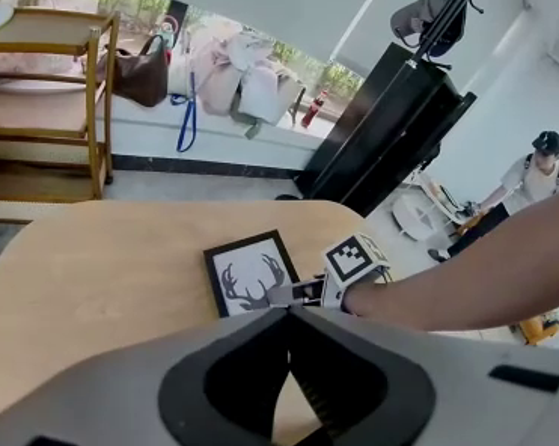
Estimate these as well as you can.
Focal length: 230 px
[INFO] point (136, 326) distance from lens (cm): 30
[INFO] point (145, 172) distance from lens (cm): 99
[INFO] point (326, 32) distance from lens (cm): 91
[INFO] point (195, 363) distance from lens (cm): 7
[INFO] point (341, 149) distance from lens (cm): 101
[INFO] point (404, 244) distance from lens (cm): 181
